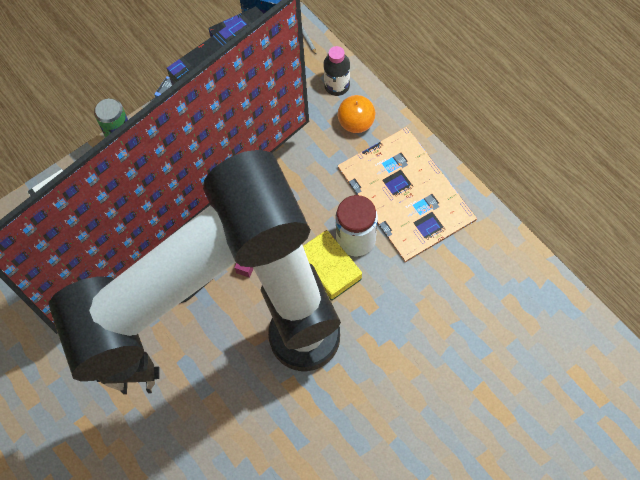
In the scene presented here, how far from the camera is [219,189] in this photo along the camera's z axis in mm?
1005

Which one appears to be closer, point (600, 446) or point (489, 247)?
point (600, 446)

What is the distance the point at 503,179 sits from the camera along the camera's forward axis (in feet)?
7.937

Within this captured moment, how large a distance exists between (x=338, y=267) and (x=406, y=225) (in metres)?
0.158

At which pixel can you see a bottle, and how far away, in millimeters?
(336,72), 1672 millimeters

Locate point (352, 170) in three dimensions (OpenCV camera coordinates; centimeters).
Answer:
(6.2, -13.3, 166.3)

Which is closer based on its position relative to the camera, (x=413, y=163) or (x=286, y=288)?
(x=286, y=288)

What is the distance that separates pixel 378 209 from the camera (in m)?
1.628

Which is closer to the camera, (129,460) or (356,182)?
(129,460)

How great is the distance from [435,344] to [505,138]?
3.620 feet

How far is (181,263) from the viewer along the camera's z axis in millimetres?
1038

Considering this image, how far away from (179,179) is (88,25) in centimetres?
146.1

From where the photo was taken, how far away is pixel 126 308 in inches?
42.34

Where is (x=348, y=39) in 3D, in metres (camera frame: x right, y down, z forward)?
(0.086, -0.606, 2.626)

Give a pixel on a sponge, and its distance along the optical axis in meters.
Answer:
(332,264), 1.560 meters

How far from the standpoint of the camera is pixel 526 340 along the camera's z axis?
5.010ft

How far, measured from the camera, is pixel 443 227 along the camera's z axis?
1.609 metres

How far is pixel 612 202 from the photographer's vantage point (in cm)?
238.1

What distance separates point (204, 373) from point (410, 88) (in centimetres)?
131.8
